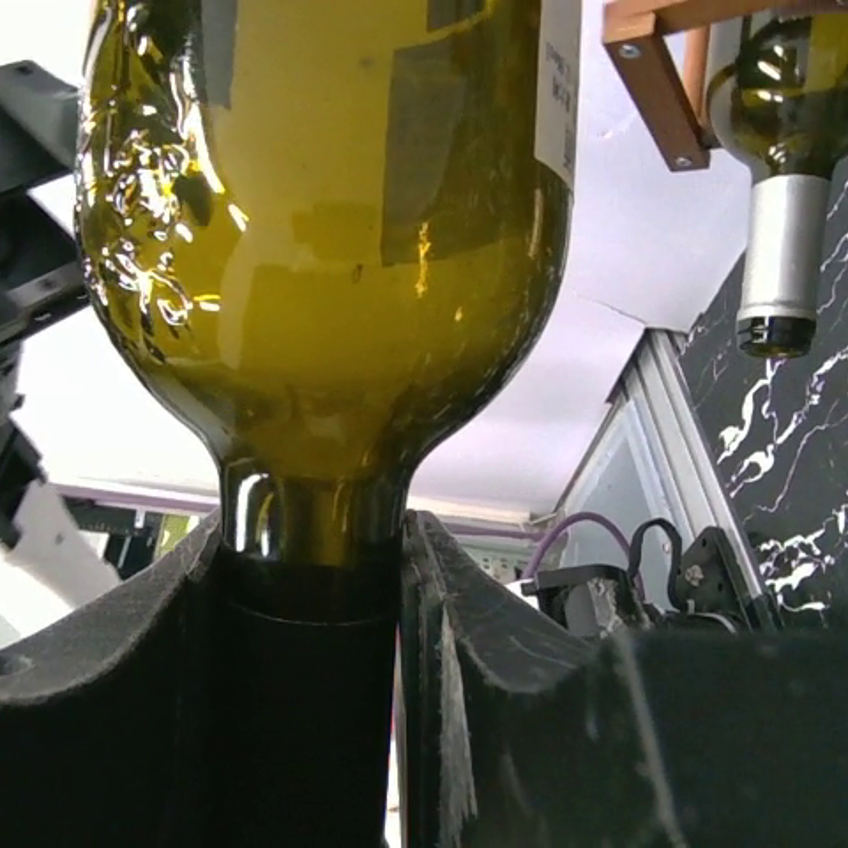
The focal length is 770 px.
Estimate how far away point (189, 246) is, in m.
0.097
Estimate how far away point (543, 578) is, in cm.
52.7
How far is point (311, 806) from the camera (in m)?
0.109
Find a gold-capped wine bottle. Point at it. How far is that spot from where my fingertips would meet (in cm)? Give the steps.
Where the fingertips would meet: pixel (319, 522), depth ≈ 14.9 cm
Gold-capped wine bottle: pixel (324, 175), depth ≈ 9.3 cm
Ahead = object depth - fingertip depth = 9.3 - 14.9 = -5.6 cm
Right of the fingertips ≈ 0.3 cm
Down from the fingertips ≈ -4.9 cm
Total distance = √(ahead² + right² + down²) = √((-5.6)² + 0.3² + (-4.9)²) = 7.4 cm
